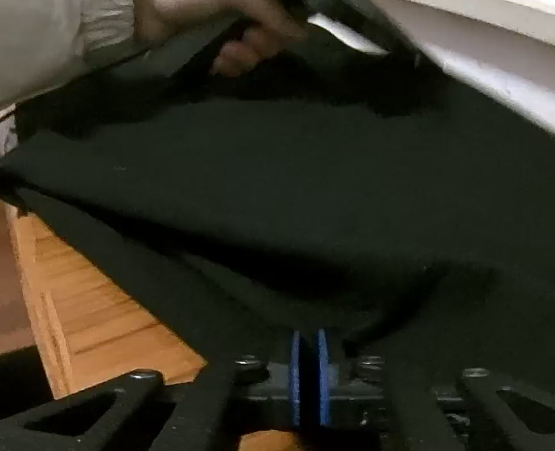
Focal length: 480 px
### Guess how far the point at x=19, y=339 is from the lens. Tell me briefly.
The distance between the lens and the point at x=19, y=339 is 1.141 m.

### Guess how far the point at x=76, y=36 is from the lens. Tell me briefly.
The distance between the lens and the point at x=76, y=36 is 0.298 m.

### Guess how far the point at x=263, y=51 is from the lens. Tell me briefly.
The distance between the lens and the point at x=263, y=51 is 0.339 m.

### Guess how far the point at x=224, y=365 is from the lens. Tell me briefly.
The distance between the lens and the point at x=224, y=365 is 0.097 m.

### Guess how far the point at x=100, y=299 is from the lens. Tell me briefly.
The distance between the lens and the point at x=100, y=299 is 0.203 m.

